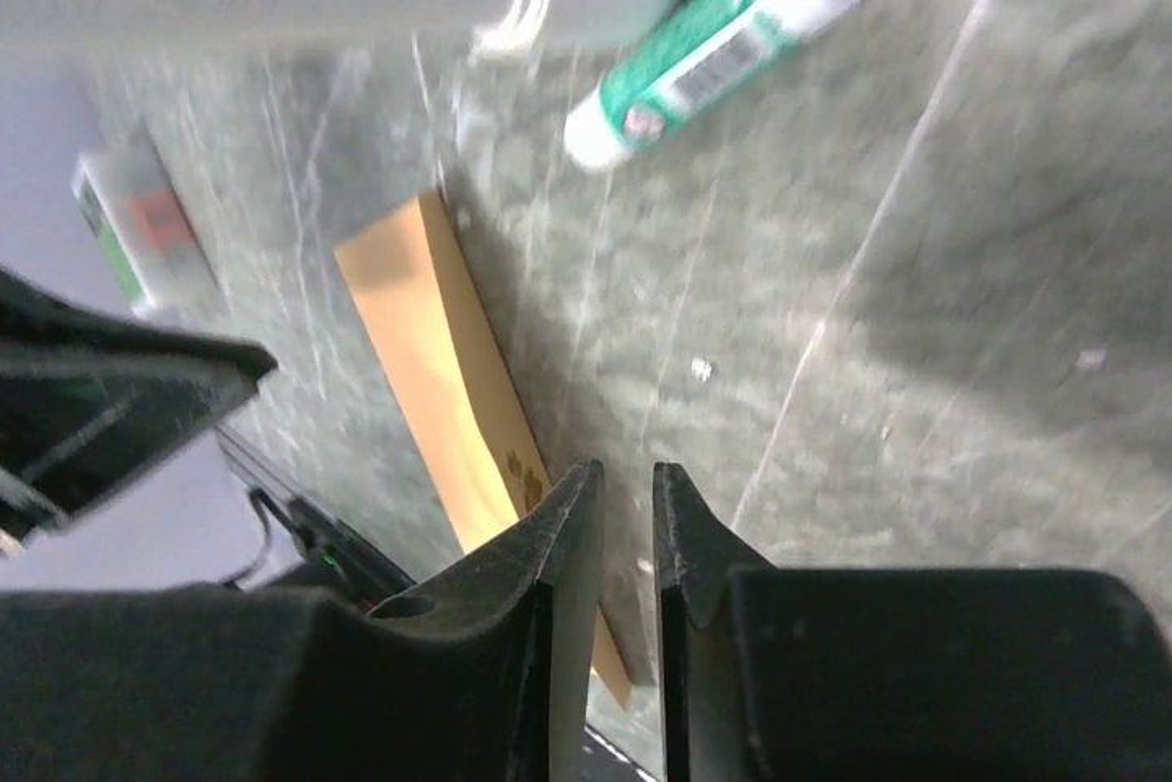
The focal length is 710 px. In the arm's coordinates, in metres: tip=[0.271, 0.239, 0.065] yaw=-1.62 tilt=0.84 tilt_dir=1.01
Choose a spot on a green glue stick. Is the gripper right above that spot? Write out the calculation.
Green glue stick: at (723, 39)
Spot straight below the gripper: (781, 387)
Gap right in the image ≈ -0.005 m
Gap up in the image ≈ 0.082 m
Image right, in the arm's axes = (cos(yaw), sin(yaw)) = (cos(-1.62), sin(-1.62)) = (-0.049, -0.999)
Image up, in the arm's axes = (-sin(yaw), cos(yaw)) = (0.999, -0.049)
Move = gap right × image right + gap up × image up = -0.005 × (-0.049, -0.999) + 0.082 × (0.999, -0.049) = (0.082, 0.001) m
Target = tip + move = (0.271, 0.239) + (0.082, 0.001) = (0.353, 0.240) m
Length of the move = √(0.082² + 0.001²) = 0.082 m
Lined up (within 0.02 m)? 0.082 ≥ 0.02, so no
